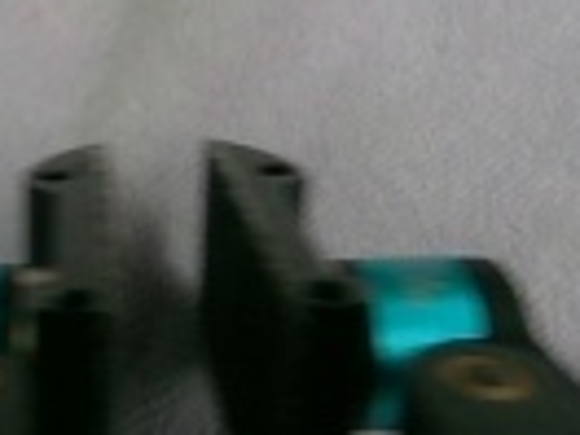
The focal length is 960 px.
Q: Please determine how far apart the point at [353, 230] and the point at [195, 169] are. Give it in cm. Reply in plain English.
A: It comes to 2.0 centimeters.
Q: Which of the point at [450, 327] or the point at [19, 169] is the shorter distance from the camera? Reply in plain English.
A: Going with the point at [450, 327].
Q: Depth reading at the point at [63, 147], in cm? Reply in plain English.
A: That's 11.6 centimeters.
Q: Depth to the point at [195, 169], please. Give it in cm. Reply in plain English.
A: I'd estimate 11.6 centimeters.
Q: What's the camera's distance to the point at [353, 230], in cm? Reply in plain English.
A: Approximately 11.7 centimeters.
